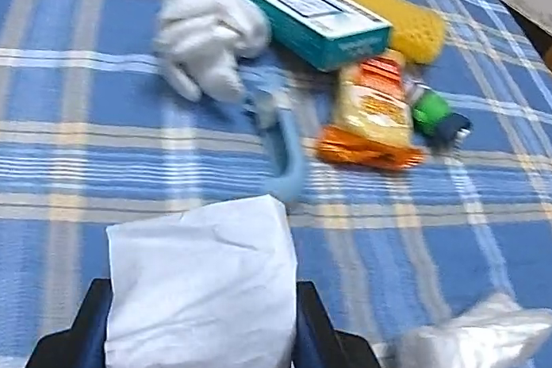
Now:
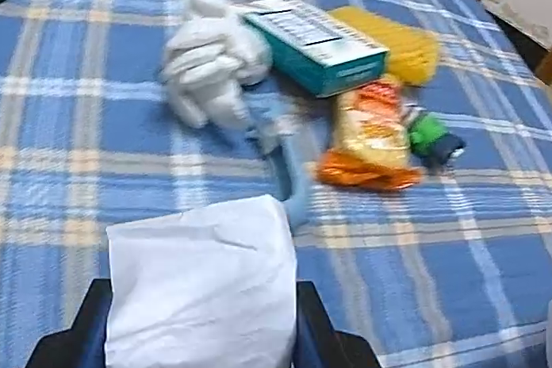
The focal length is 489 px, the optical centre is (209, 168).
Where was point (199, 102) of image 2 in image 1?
[193, 74]
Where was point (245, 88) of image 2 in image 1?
[242, 61]
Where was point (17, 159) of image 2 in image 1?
[2, 131]
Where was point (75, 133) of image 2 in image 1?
[63, 105]
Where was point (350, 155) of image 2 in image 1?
[350, 131]
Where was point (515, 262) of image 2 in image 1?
[521, 249]
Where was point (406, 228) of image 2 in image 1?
[408, 209]
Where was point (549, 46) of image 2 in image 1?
out of view
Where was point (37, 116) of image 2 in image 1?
[25, 88]
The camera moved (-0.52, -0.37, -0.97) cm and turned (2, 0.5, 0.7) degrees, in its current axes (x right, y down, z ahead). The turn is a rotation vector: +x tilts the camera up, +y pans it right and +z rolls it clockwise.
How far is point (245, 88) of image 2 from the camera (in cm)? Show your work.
Same point in image 1: (242, 61)
Lens distortion: small
Corrected for the turn = (242, 61) rotated by (-2, -0.5, -0.7) degrees = (236, 78)
Parallax in y = 78 - 88 = -10 px
Pixels from centre = 78 - 168 = -90 px
Depth = (focal length · move down - pixels from centre · move ahead) / parallax = (489 · (-0.37) - (-90) · (-0.97)) / (-10) = (-180.93 - 87.3) / (-10) = -268.23 / (-10) = 26.8 cm
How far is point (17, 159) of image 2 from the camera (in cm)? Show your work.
Same point in image 1: (2, 131)
Lens distortion: too large to triangulate
Depth by eye ≈ 20.7 cm
